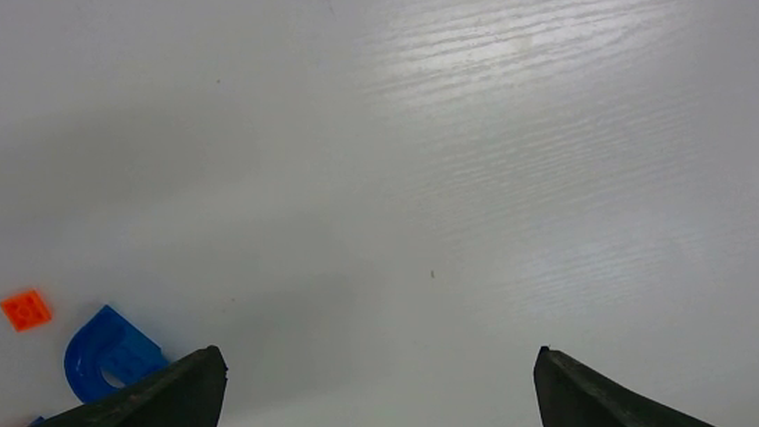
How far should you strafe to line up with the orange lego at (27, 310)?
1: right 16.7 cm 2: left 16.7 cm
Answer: 2
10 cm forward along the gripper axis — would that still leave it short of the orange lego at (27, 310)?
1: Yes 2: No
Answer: 2
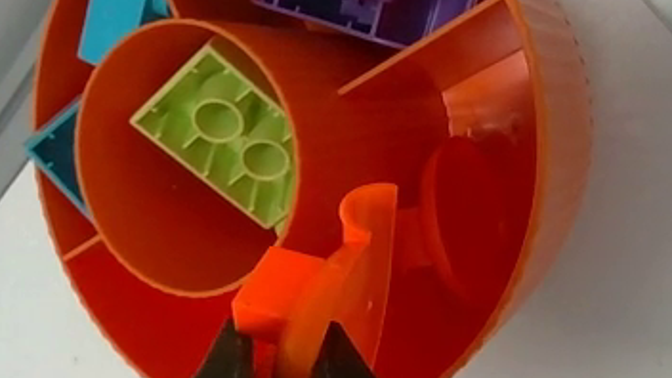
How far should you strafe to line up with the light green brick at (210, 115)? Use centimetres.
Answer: Left 1.8 cm.
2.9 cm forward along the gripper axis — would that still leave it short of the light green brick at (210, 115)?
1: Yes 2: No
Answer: 1
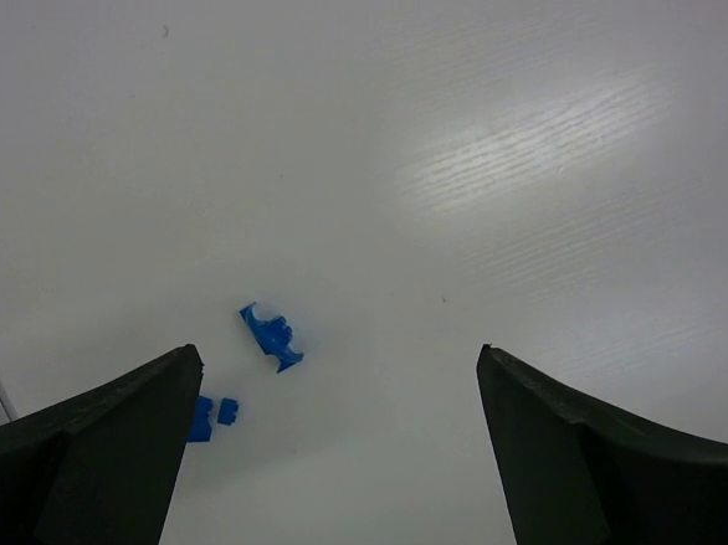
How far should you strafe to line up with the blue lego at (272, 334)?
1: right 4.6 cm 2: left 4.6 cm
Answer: 2
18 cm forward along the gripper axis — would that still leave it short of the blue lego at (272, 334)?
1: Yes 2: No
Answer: 2
